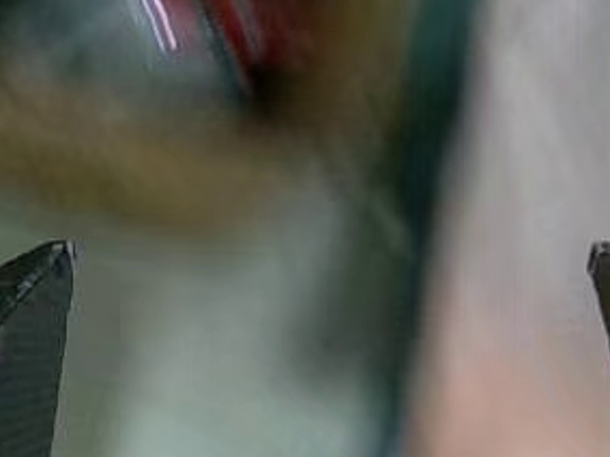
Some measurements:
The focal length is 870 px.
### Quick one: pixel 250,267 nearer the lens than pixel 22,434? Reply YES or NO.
NO

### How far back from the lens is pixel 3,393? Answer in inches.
3.3

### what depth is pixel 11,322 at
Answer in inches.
3.4

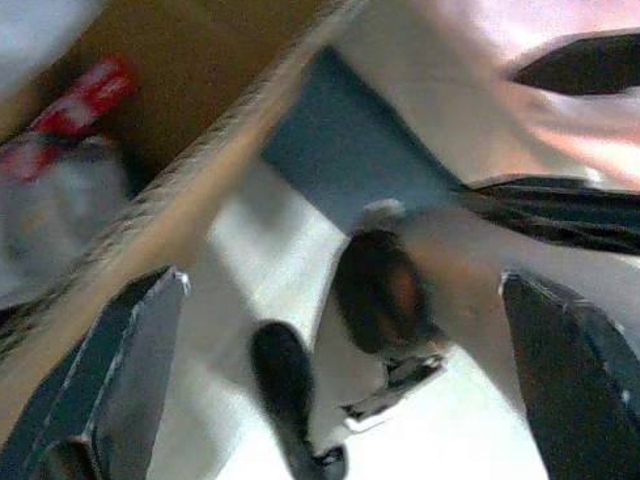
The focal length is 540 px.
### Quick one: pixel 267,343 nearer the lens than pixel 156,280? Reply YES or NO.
NO

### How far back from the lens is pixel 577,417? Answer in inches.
3.2

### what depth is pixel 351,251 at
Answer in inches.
13.0

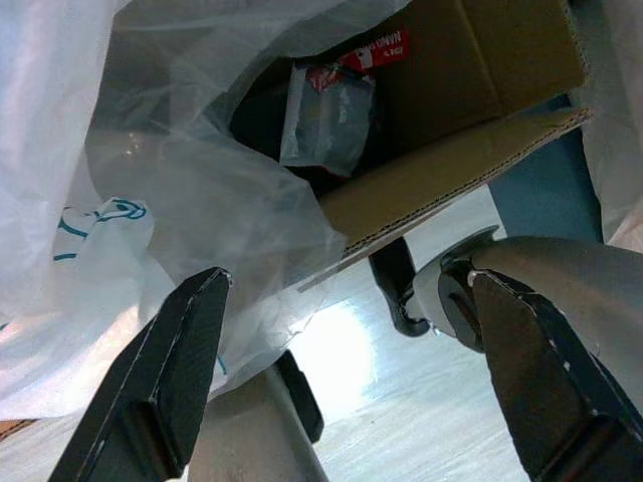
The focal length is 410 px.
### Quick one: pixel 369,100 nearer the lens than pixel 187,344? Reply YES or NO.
NO

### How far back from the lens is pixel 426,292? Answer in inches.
15.2

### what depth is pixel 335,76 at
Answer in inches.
17.6

